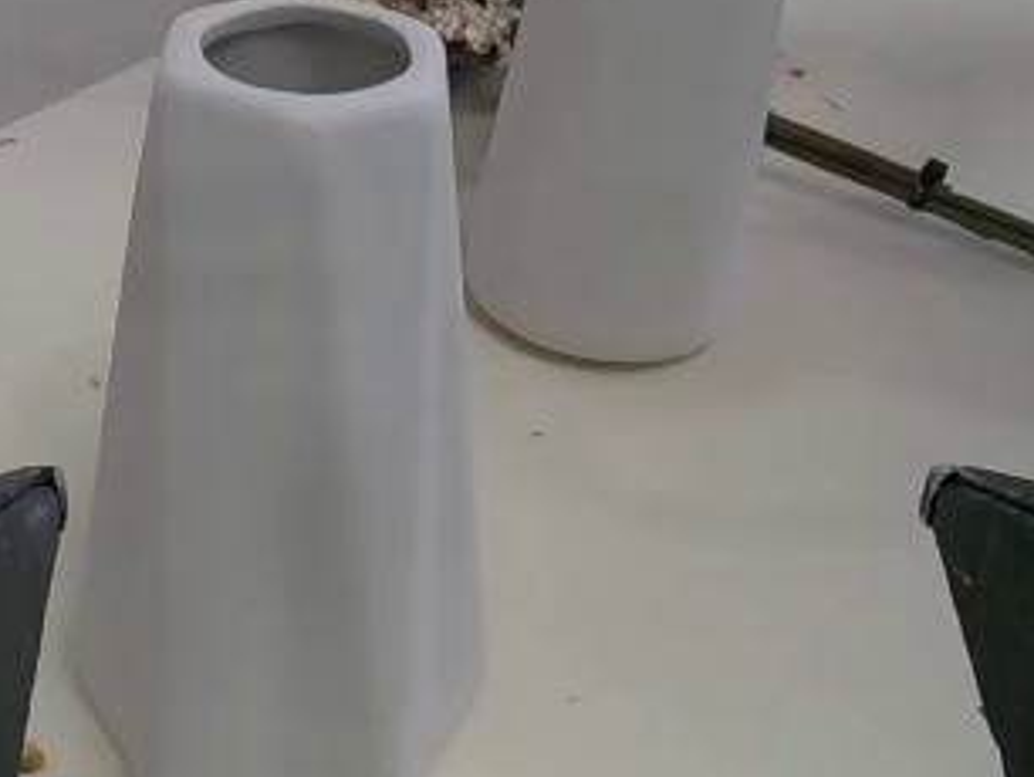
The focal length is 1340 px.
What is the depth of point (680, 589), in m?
0.308
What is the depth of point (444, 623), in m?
0.240
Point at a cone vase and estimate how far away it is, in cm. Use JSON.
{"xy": [295, 430], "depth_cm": 19.5}
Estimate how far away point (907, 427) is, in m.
0.360
